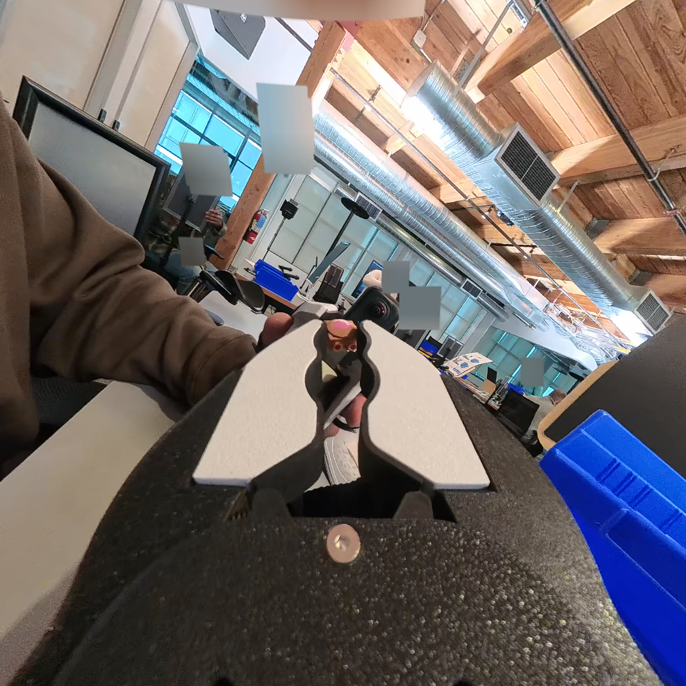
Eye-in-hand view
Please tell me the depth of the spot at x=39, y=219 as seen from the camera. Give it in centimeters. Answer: The depth is 24.8 cm.
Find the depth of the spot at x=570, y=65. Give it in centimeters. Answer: Its depth is about 227.5 cm.
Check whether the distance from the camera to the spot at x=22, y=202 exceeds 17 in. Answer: No
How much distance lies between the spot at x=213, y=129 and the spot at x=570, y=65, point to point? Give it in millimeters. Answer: 5005 mm or so.
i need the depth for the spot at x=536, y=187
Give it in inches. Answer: Roughly 102.0 in from the viewpoint.
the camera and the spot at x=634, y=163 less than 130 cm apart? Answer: No
